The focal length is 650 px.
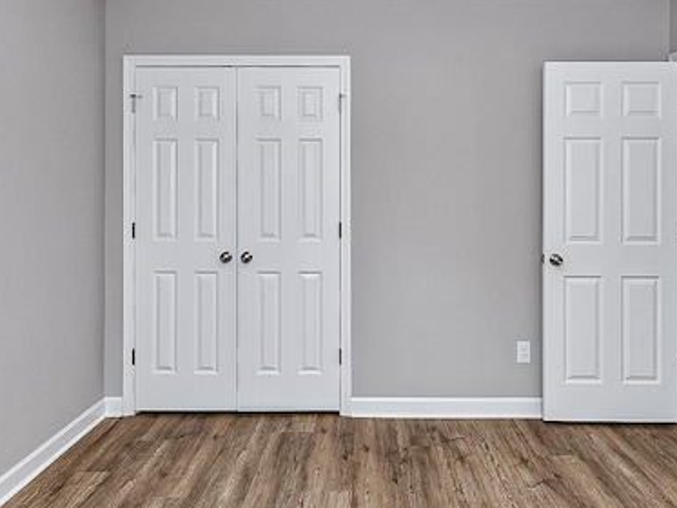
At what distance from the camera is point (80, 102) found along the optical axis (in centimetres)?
351

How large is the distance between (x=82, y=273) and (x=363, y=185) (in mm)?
1670

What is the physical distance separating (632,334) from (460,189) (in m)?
1.28

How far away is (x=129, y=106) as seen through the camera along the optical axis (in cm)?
380

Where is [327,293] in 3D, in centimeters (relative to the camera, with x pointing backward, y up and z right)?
(-389, -22, -6)

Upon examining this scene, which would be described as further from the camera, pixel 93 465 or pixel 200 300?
pixel 200 300

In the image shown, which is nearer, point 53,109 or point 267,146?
point 53,109

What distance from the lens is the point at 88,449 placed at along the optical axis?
345cm

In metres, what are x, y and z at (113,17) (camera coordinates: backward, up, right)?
(-3.79, 1.43, -1.35)

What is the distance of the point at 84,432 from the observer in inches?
144

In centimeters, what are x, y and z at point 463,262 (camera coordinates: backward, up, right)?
(-388, -4, 75)

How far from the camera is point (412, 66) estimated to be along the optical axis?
378 centimetres

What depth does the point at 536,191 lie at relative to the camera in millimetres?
3834

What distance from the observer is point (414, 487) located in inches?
118

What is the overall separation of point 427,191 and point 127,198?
1.79 m

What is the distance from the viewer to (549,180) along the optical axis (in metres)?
3.67

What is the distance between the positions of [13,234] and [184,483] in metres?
1.36

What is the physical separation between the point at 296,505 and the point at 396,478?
516 mm

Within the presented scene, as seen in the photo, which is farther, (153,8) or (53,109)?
(153,8)

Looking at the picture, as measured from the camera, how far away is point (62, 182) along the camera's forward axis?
3331mm

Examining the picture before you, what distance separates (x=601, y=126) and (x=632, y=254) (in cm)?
75
